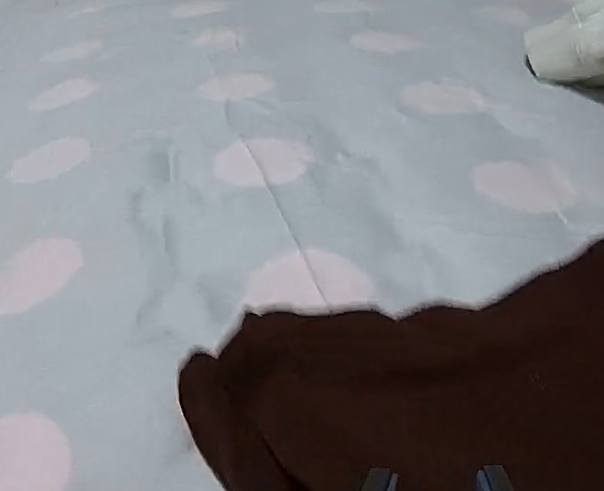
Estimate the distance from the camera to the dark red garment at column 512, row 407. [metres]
0.254 m
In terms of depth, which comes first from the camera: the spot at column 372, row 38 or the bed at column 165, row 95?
the bed at column 165, row 95
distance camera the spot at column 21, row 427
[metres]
0.306 m
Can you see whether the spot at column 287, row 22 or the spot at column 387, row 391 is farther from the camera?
the spot at column 287, row 22
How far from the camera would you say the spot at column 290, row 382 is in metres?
0.281 m
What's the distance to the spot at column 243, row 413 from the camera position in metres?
0.279 m
